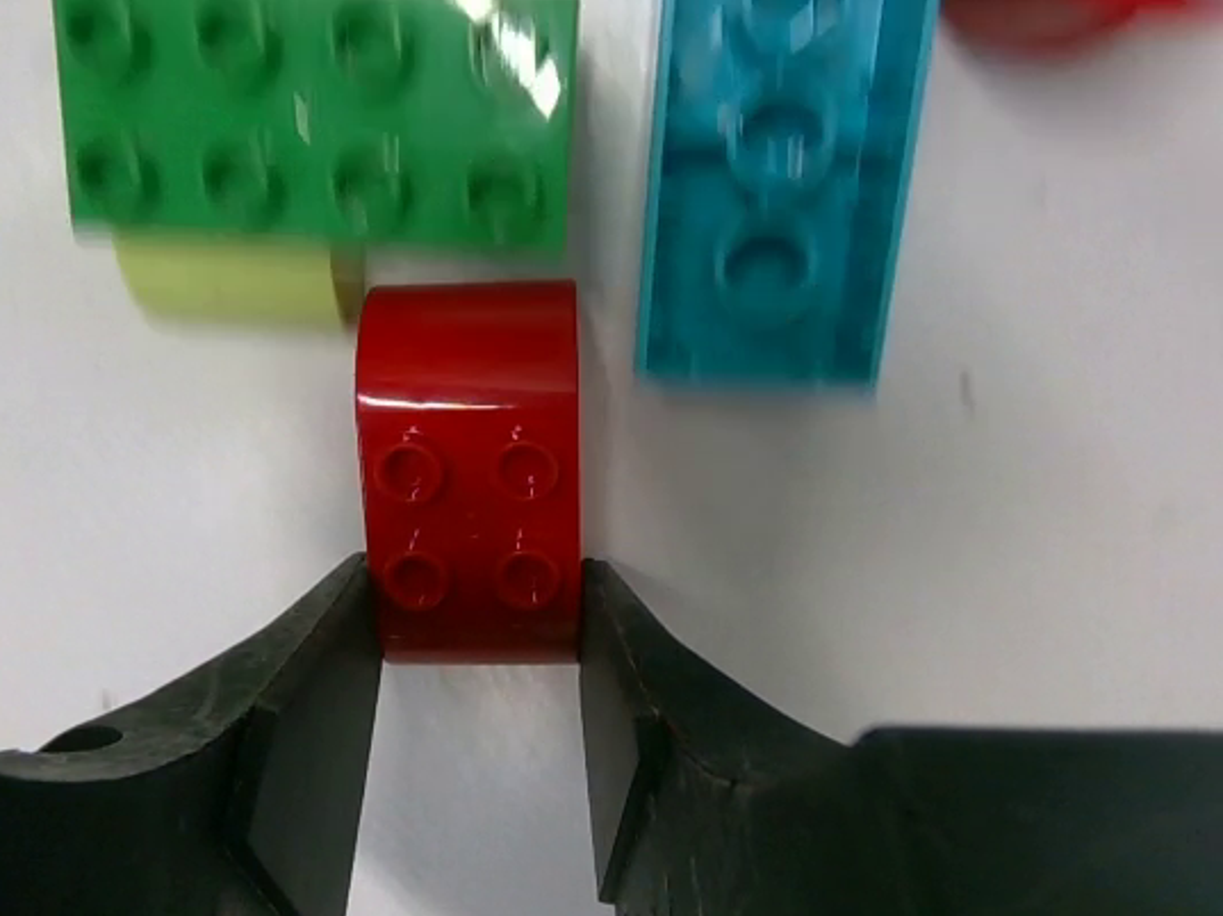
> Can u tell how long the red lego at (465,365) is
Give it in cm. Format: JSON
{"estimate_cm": 5.7}
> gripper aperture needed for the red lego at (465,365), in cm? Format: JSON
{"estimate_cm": 3.1}
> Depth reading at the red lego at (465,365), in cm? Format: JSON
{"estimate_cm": 12.2}
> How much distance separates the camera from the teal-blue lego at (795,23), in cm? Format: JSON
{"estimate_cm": 10.5}
